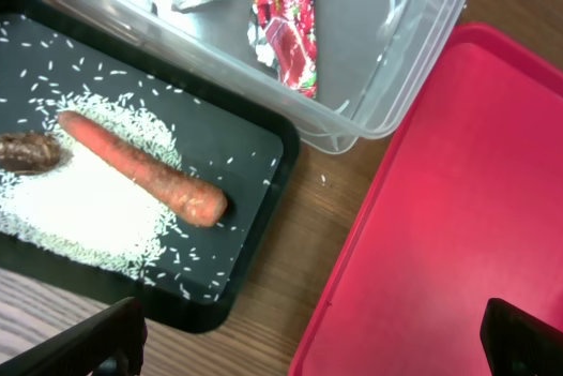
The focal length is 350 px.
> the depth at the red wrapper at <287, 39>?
11.6 in.
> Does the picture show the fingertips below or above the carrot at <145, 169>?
Below.
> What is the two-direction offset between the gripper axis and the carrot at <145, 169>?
5.2 in to the left and 1.1 in down.
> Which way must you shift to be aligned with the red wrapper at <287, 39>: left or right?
Left.
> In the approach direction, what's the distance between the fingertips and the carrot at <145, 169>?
7.0 in.
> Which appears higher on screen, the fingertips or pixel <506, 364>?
The fingertips.
